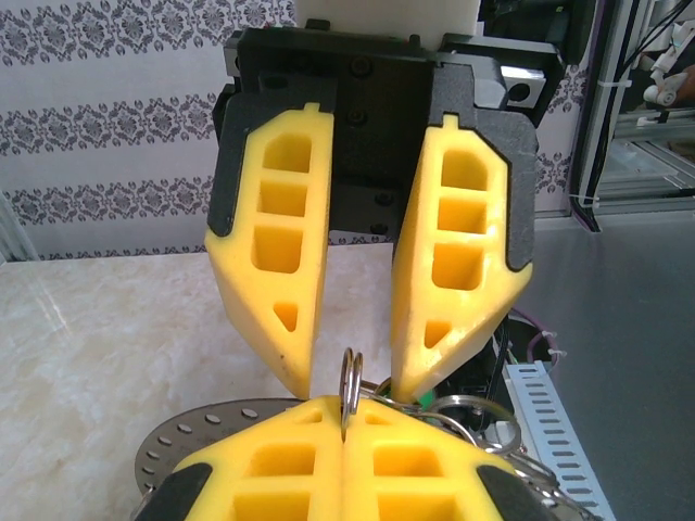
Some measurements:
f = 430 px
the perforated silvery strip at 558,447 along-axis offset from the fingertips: 19.8 cm
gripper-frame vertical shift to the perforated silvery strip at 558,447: 24.0 cm down
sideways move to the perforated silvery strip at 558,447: 19.2 cm to the right
